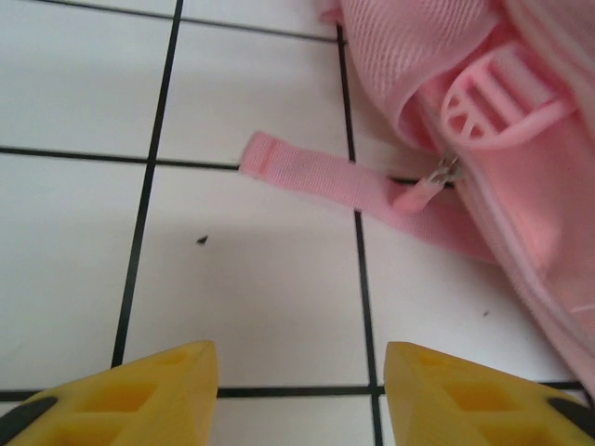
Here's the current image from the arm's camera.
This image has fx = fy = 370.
Question: How much distance separates the camera from the loose pink strap @ (311, 175)?
A. 0.18 metres B. 0.31 metres
Answer: A

Question: which is nearer, the spot at (238, 371) or the spot at (311, 213)
A. the spot at (238, 371) B. the spot at (311, 213)
Answer: A

Question: What's the camera's distance to the spot at (443, 347)?
A. 0.16 metres B. 0.10 metres C. 0.25 metres D. 0.06 metres
Answer: A

Question: Compute the depth of the spot at (525, 251) in camera coordinates.
A. 0.57 metres B. 0.13 metres C. 1.17 metres D. 0.27 metres
Answer: B

